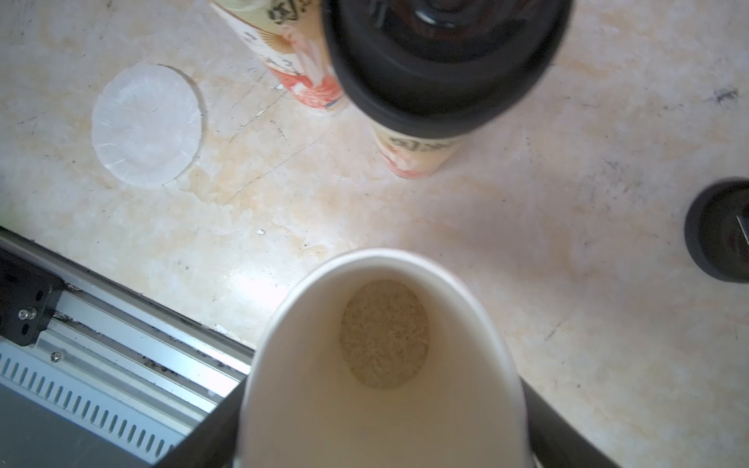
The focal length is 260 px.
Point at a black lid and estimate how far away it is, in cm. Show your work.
Position in the image: (435, 64)
Edges: (335, 69), (545, 69)
Span in pixels = 545 - 335 = 210 px
Physical span: about 7.2 cm
Depth = focal length * physical span / span in pixels = 260 * 7.2 / 210 = 8.9 cm
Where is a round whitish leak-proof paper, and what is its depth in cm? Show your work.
Position in the image: (146, 111)
Edges: (103, 164), (190, 86)
Span in pixels = sqrt((190 - 103)^2 + (164 - 86)^2) = 117 px
Physical span: about 12.3 cm
Depth = focal length * physical span / span in pixels = 260 * 12.3 / 117 = 27.3 cm
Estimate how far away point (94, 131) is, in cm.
28.1
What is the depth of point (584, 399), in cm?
25.9
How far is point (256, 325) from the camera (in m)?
0.272
